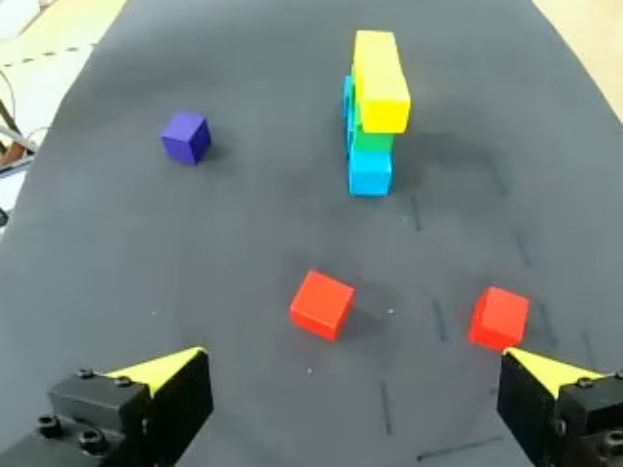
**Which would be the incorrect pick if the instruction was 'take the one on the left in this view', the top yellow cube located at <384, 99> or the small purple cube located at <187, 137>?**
the top yellow cube

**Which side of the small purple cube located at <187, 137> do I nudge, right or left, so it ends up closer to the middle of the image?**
left

